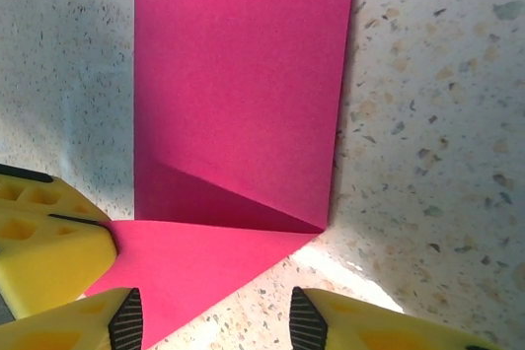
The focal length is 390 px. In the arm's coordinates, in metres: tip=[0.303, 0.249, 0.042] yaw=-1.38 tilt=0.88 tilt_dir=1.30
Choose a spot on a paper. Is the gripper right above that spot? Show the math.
Paper: pixel (243, 2)
Where the gripper would land: (301, 268)
Error right in the image ≈ -0.021 m
Error up in the image ≈ 0.082 m
Image right, in the arm's axes = (cos(yaw), sin(yaw)) = (cos(-1.38), sin(-1.38)) = (0.190, -0.982)
Image up, in the arm's axes = (-sin(yaw), cos(yaw)) = (0.982, 0.190)
Move = error right × image right + error up × image up = -0.021 × (0.190, -0.982) + 0.082 × (0.982, 0.190) = (0.077, 0.036) m
Goal = tip + move = (0.303, 0.249) + (0.077, 0.036) = (0.380, 0.285) m
Distance to move = √(0.077² + 0.036²) = 0.085 m
Lined up (within 0.02 m)? 0.085 ≥ 0.02, so no
